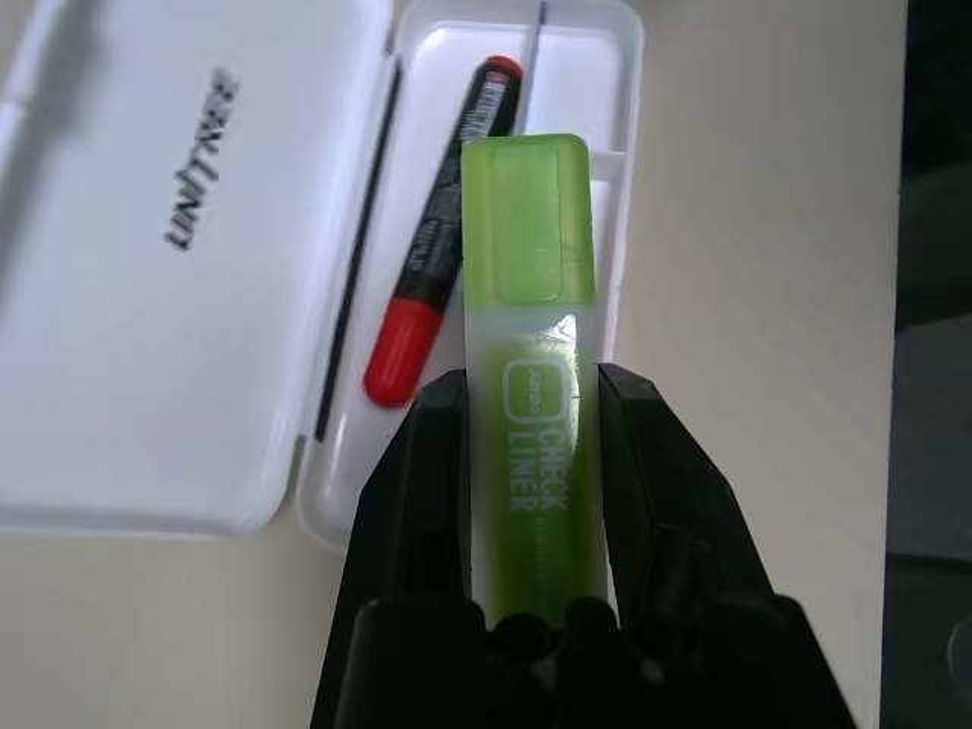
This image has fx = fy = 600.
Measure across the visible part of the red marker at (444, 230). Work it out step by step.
Real size ≈ 12.5 cm
Opposite edges: (382, 404), (507, 58)
Apparent size = sqrt((507 - 382)^2 + (404 - 58)^2) = 368 px
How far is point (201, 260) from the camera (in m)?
0.161
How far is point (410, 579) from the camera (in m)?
0.071
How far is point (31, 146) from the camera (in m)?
0.129
